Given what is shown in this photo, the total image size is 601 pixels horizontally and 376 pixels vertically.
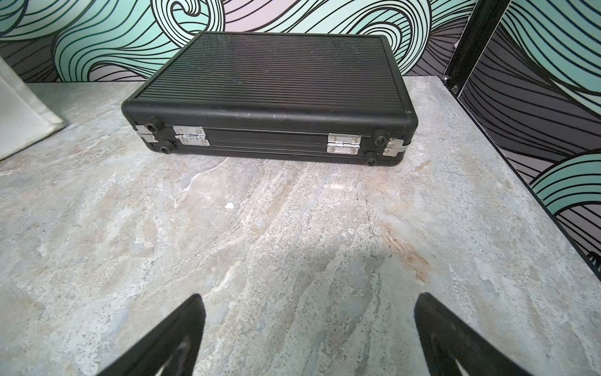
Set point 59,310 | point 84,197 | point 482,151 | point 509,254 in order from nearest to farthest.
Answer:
point 59,310
point 509,254
point 84,197
point 482,151

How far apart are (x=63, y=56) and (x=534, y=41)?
74.6 cm

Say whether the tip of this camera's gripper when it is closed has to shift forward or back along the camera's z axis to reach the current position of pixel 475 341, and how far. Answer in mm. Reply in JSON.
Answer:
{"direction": "back", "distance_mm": 29}

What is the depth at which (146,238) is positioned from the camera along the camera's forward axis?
0.639 feet

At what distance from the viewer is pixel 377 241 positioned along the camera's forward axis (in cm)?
19.5

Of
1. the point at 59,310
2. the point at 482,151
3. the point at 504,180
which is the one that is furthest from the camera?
the point at 482,151

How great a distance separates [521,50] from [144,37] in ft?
1.91

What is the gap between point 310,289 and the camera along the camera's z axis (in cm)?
17.0

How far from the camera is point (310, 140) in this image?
0.22 metres

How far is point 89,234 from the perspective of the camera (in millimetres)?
196

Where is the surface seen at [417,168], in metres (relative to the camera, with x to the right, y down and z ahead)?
(0.132, -0.019, 0.249)

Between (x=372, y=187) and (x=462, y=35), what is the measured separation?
13.13 inches

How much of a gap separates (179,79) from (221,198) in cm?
13.8

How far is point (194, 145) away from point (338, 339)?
0.744 feet

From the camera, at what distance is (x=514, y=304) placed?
0.17 m

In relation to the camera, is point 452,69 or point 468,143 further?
point 452,69

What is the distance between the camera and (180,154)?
260 millimetres

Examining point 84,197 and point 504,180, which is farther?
point 504,180

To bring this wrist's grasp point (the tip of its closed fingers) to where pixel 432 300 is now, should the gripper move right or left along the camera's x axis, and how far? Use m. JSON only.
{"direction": "right", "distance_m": 0.050}

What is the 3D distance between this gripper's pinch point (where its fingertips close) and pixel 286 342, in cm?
7.6

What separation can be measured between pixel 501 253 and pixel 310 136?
0.20 metres

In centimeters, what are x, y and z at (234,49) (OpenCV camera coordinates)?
(-9.8, -17.4, 28.9)

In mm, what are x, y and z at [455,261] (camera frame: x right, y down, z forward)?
(131, 61, 184)

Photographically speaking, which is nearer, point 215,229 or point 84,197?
point 215,229

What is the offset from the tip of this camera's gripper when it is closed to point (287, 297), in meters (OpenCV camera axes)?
(-0.014, 0.031, 0.071)

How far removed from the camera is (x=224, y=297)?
0.544 ft

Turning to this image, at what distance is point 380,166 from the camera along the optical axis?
24.9 cm
